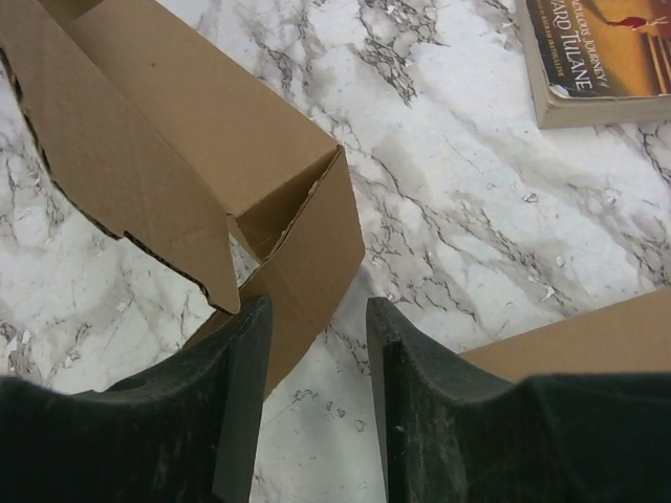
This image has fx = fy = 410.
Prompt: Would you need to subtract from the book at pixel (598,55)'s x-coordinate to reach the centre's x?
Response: yes

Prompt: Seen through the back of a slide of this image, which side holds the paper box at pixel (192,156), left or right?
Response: right

